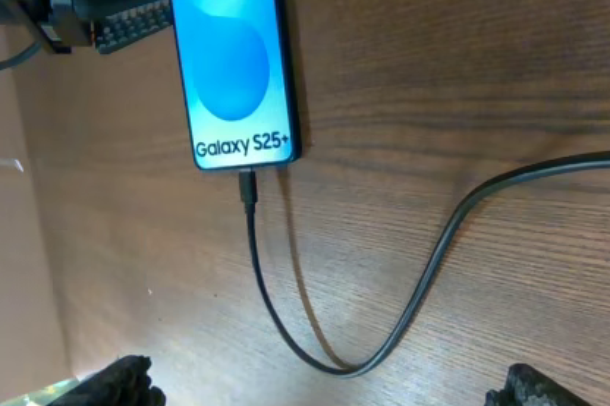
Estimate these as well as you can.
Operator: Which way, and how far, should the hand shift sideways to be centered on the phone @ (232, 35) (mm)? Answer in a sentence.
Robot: Centering the tool tip on the phone @ (232, 35) calls for a sideways translation of 57 mm left.
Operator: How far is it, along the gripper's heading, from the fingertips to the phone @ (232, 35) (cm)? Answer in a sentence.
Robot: Moving straight along its axis, the tool tip reaches the level of the phone @ (232, 35) after 21.6 cm.
